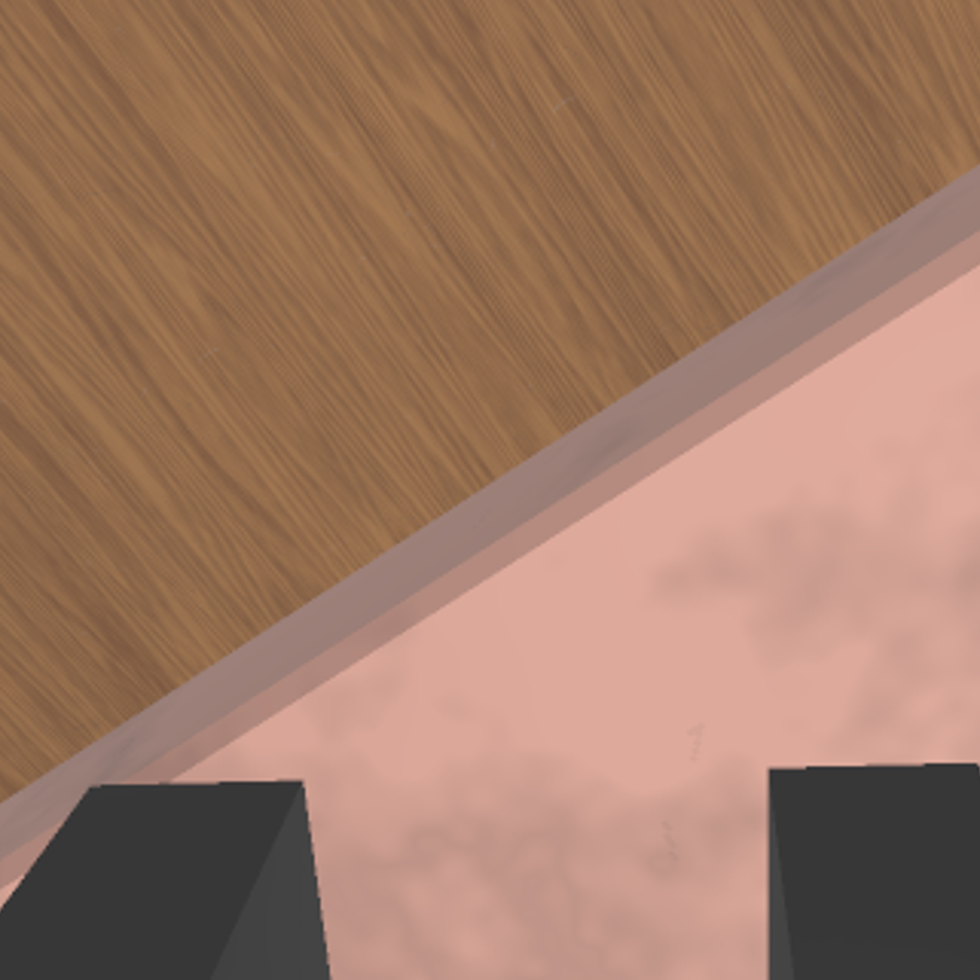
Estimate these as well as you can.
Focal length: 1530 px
Which way is pixel column 871, row 587 from the hand, and how far along each of the hand's axes in cm?

2.6 centimeters to the right, 0.8 centimeters up and 3.8 centimeters forward in the gripper frame.

how far is pixel column 285, row 673 off the gripper centerline, left or right in cm?

That's 2.7 centimeters to the left.

Depth to pixel column 285, row 673, please. I need it in cm.

It's about 14.2 centimeters away.

How much approach distance remains between the fingertips and pixel column 718, row 880 in cm?

Around 3.8 centimeters forward.

What lateral offset do the fingertips have to make up to be aligned with pixel column 718, row 880 in cm?

That's 1.3 centimeters to the right.

